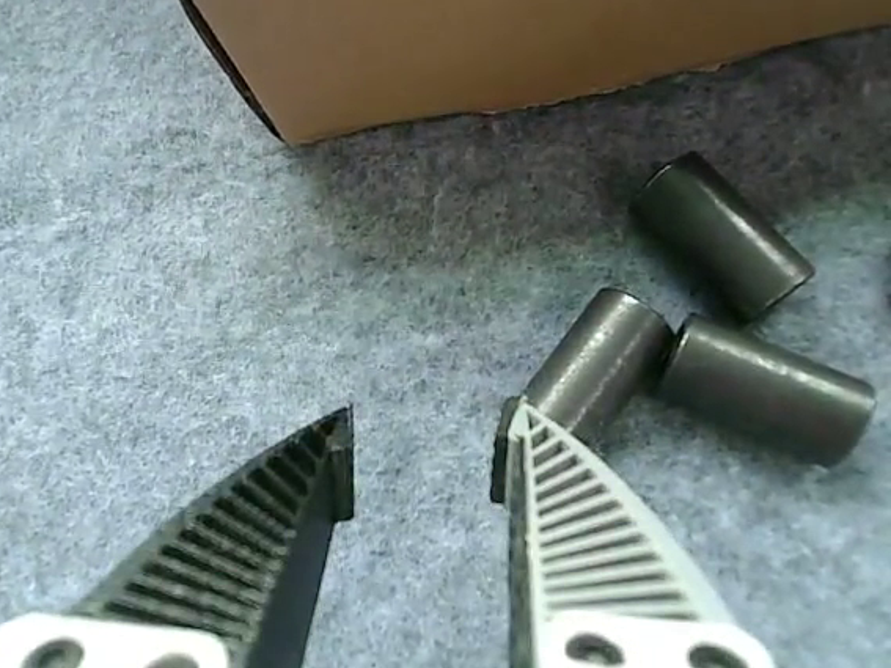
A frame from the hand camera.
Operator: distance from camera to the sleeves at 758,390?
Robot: From the viewpoint of this photo, the sleeves at 758,390 is 124 millimetres away.
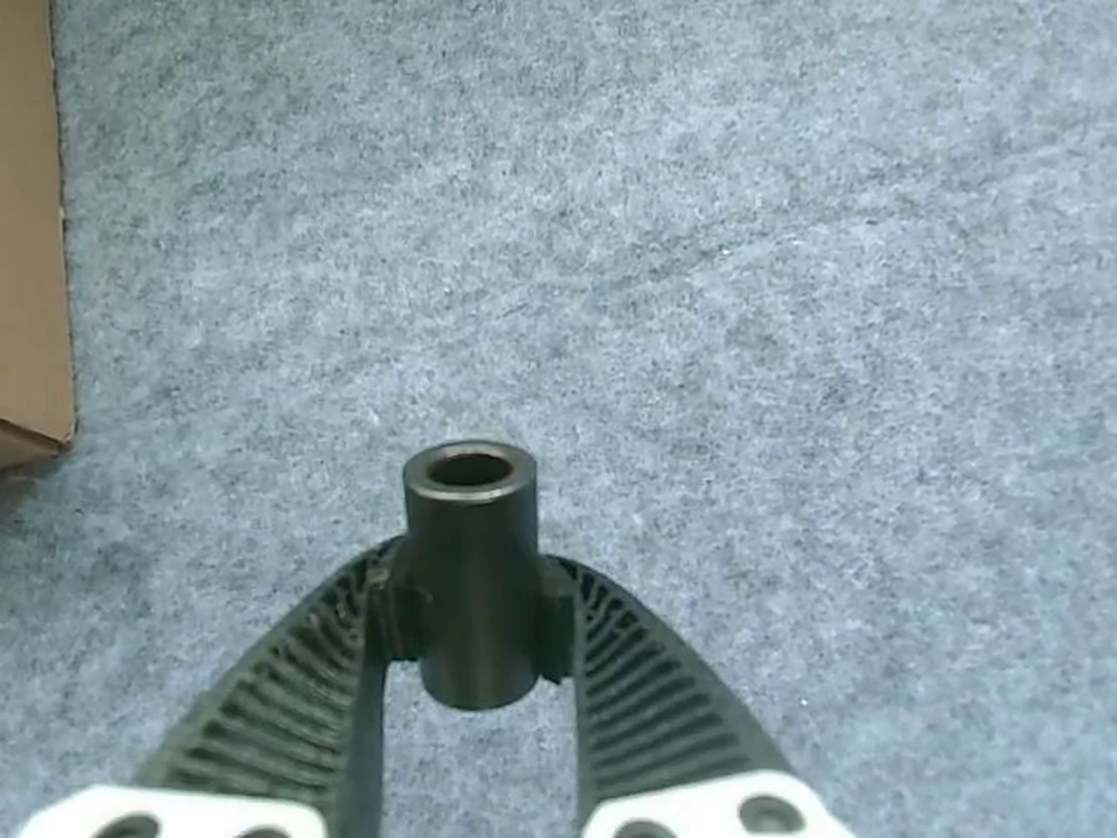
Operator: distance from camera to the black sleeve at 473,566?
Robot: From the viewpoint of this photo, the black sleeve at 473,566 is 106 millimetres away.
